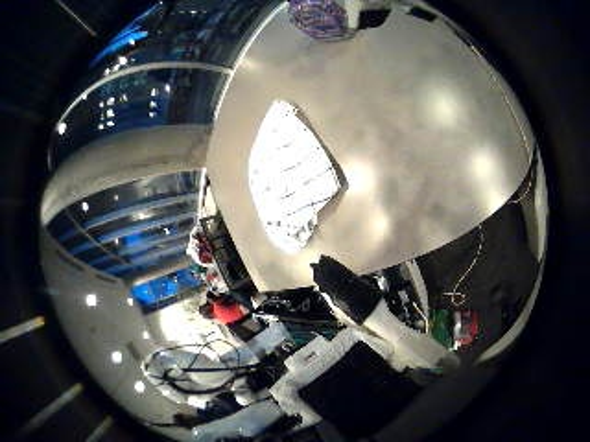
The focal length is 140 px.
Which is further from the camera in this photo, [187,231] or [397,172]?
[187,231]

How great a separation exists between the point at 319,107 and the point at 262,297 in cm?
234.6

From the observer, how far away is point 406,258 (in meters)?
0.212

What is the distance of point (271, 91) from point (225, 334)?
648.8cm

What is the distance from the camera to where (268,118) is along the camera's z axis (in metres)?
0.291

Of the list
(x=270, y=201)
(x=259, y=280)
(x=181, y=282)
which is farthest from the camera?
(x=181, y=282)

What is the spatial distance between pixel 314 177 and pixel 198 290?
702.7 cm

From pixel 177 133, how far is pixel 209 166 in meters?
0.933

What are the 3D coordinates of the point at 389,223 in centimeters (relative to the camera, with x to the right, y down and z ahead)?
(17.5, 1.1, 22.4)

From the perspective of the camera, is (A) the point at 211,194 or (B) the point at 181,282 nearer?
(A) the point at 211,194

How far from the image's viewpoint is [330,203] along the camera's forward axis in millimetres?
300

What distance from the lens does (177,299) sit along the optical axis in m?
4.148

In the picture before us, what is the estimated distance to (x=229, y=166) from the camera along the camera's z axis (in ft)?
1.958

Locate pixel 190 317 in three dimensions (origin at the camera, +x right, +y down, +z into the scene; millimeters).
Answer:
(-4180, 4039, 3965)

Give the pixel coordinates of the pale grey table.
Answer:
(415, 129)

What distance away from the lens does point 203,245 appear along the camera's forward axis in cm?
151.7

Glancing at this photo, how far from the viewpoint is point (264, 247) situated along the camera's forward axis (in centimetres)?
54.1

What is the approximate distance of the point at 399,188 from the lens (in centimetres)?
20.1
